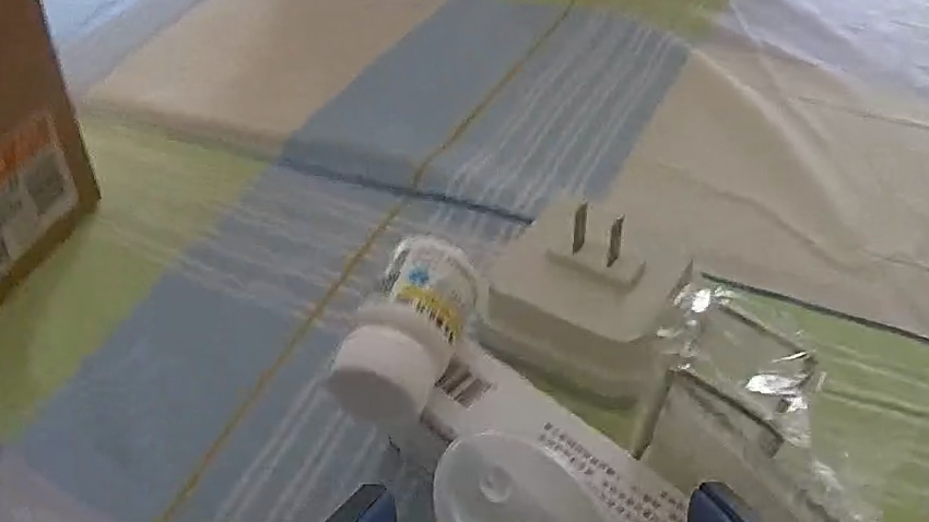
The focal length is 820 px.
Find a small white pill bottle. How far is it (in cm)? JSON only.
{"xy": [390, 364], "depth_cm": 19.4}
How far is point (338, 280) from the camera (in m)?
0.299
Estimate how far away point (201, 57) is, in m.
0.411
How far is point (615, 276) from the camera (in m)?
0.260
